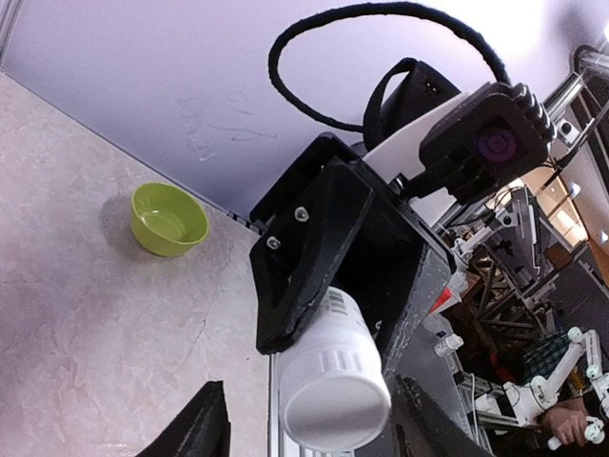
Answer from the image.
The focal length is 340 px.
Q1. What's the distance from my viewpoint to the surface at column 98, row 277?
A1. 325 millimeters

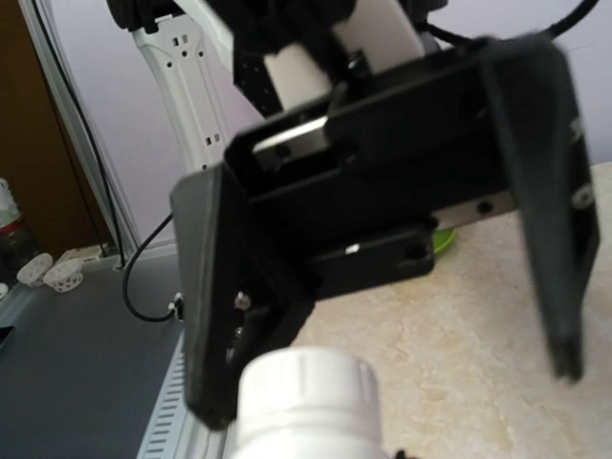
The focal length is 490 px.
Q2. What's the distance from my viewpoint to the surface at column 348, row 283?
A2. 175 millimeters

